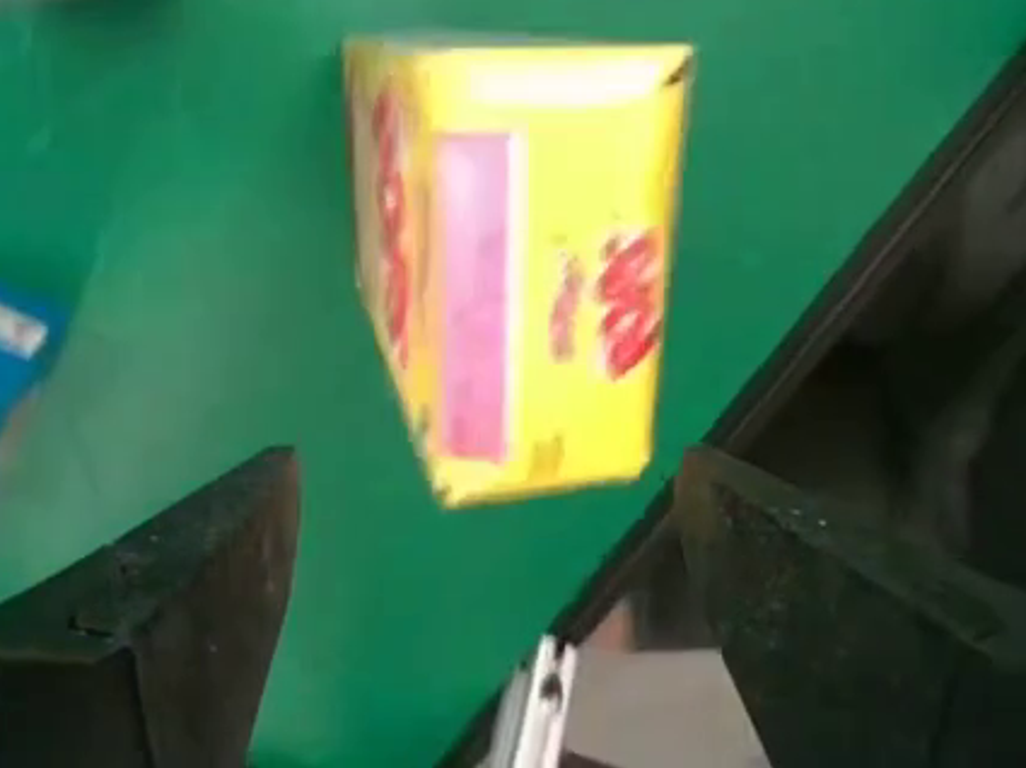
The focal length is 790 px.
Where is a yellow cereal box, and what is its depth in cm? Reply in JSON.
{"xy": [517, 134], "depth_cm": 11.2}
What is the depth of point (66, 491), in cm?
25.5
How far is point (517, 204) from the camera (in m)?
0.12
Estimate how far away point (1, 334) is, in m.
0.20
